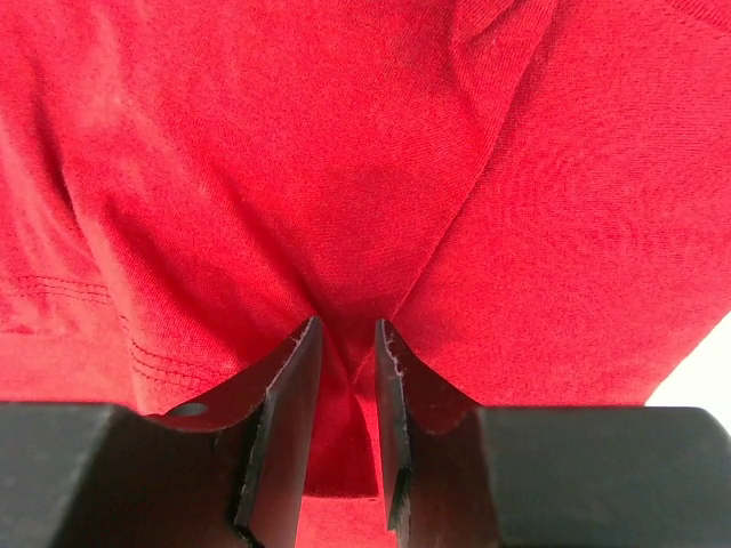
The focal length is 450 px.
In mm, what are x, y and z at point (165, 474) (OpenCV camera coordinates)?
(-20, 19, 44)

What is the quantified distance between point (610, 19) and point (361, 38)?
59mm

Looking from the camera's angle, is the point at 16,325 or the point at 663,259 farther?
the point at 16,325

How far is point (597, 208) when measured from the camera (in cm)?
12.3

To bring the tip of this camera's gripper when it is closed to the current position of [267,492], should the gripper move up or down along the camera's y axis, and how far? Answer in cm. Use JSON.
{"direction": "down", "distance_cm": 1.9}

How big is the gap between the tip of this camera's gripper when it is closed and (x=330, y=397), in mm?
28

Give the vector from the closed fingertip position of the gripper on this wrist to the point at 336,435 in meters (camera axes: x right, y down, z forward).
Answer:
(-0.004, 0.040, 0.013)

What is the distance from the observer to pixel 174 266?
0.149m

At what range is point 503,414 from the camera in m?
0.034

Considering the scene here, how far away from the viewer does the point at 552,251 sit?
0.131 metres

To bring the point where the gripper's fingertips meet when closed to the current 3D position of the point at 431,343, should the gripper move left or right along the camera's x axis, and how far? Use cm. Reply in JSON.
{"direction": "right", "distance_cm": 2.9}

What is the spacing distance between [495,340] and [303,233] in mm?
72

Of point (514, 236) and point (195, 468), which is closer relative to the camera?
point (195, 468)

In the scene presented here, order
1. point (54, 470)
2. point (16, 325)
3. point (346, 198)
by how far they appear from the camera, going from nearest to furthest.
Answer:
1. point (54, 470)
2. point (346, 198)
3. point (16, 325)

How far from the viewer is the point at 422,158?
0.403 ft

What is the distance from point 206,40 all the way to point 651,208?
12.9cm

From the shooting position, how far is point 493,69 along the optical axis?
10.9 cm

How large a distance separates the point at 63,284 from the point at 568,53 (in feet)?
0.609

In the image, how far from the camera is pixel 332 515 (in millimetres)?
208

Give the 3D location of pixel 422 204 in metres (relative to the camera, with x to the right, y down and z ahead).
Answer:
(0.016, -0.022, 0.129)

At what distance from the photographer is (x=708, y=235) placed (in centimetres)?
12.1

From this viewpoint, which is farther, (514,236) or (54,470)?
(514,236)

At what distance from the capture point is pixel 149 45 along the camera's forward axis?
12.2 cm

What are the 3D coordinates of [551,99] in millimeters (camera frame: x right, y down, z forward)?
(47, -46, 112)

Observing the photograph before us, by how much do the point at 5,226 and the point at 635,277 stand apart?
0.703 feet

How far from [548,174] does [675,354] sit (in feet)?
0.242

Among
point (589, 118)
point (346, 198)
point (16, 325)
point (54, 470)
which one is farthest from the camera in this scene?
point (16, 325)
